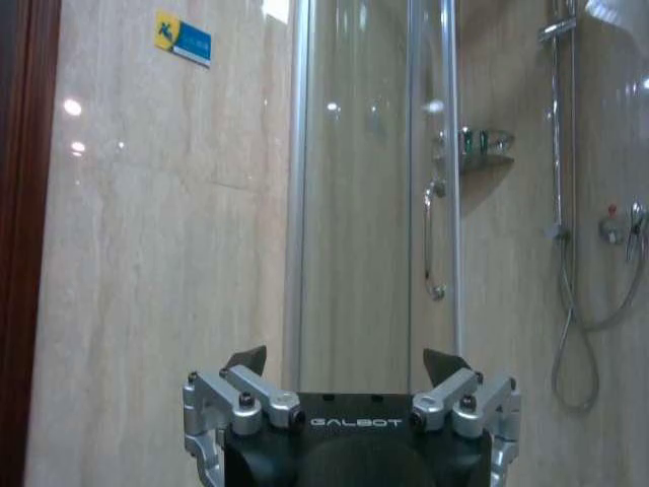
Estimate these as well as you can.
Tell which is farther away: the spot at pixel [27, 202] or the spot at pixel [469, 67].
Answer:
the spot at pixel [469, 67]
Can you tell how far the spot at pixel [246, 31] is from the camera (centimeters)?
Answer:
about 83.3 cm
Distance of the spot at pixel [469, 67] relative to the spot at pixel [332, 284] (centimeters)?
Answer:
about 107.5 cm
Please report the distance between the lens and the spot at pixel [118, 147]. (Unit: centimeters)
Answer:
about 65.4 cm
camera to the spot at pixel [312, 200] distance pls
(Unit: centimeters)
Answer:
about 87.4 cm
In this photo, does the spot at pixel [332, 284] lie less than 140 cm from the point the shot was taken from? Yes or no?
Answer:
yes
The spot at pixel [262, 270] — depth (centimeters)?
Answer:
about 82.4 cm
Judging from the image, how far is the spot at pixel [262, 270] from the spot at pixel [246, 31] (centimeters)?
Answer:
about 45.2 cm
